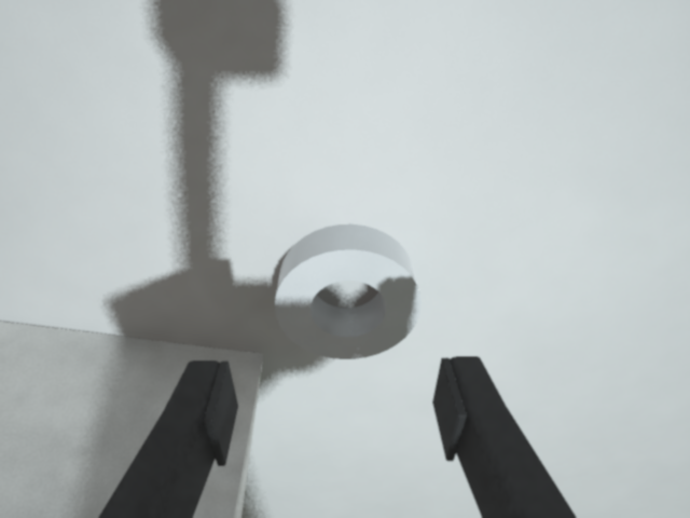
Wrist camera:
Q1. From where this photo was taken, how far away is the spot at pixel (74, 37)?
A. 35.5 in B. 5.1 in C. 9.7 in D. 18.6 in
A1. B.

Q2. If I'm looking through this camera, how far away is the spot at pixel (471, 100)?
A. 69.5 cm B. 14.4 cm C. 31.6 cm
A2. B.

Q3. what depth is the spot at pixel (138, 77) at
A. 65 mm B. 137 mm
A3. B.

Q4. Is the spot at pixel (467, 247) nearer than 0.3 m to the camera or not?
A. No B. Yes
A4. B.

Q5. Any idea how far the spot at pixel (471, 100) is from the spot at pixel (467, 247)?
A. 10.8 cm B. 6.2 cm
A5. B.

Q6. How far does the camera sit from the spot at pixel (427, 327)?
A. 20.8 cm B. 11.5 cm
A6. A.

